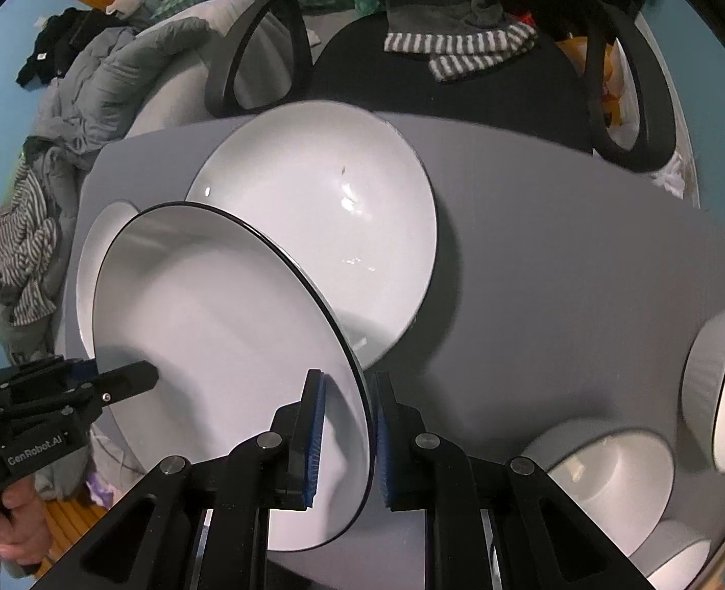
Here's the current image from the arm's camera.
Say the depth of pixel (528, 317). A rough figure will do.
The distance from the camera to pixel (528, 317) is 16 cm.
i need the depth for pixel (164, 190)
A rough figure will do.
By my estimate, pixel (164, 190) is 24 cm from the camera.
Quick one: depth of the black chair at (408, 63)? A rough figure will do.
From the viewpoint of this photo, the black chair at (408, 63) is 40 cm away.
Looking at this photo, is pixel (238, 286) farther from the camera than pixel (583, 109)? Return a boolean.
False
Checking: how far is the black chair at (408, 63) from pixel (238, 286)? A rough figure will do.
distance from the black chair at (408, 63) to pixel (238, 286) is roughly 47 cm
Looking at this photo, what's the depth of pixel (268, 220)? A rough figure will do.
Pixel (268, 220) is at a depth of 18 cm.
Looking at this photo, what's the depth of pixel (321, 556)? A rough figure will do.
Pixel (321, 556) has a depth from the camera of 19 cm.
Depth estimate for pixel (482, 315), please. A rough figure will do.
From the lens, pixel (482, 315) is about 17 cm away.
